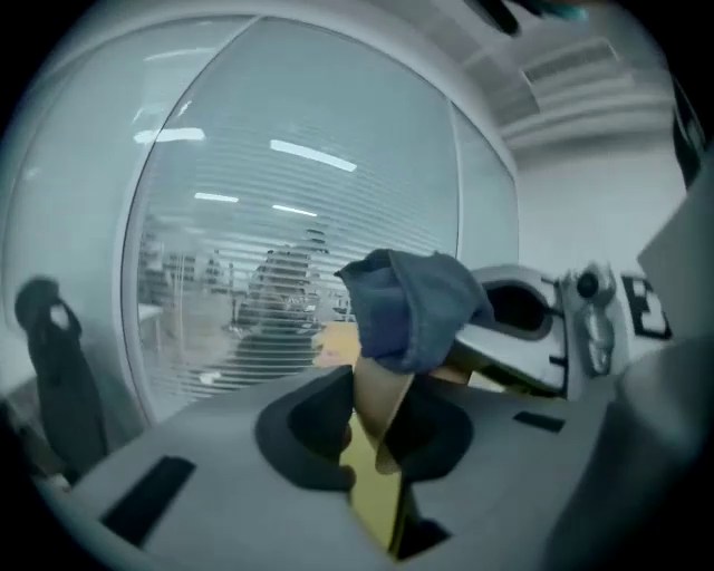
estimated depth of pixel column 328, row 167: 39.7 cm
depth reading for pixel column 503, row 193: 92.9 cm
nearest to cam (pixel column 249, row 207|pixel column 473, row 340): Pixel column 473, row 340
depth to pixel column 470, row 351: 8.3 cm
pixel column 473, row 340 distance from pixel column 503, row 193: 150.9 cm
camera-to-pixel column 305, row 287 distance: 41.2 cm
point-to-point distance pixel column 305, row 287–pixel column 470, row 351: 38.5 cm
